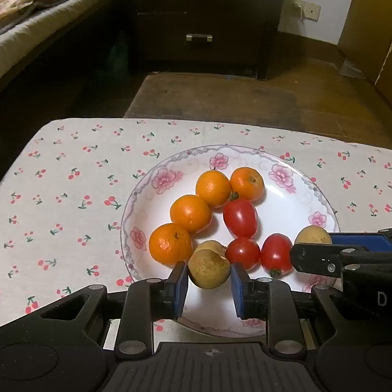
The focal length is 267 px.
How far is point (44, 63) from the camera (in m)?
0.378
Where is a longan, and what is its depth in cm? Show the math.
Pixel: (208, 268)
Opposite edges: (198, 287), (217, 253)
Apparent span = √((217 − 198)² + (287 − 253)²) = 39 px
Real span ≈ 2.3 cm
Distance from the camera = focal length × real span ÷ apparent span = 267 × 2.3 ÷ 39 = 15.7 cm
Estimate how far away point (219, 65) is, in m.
0.918
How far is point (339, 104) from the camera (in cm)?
95.2
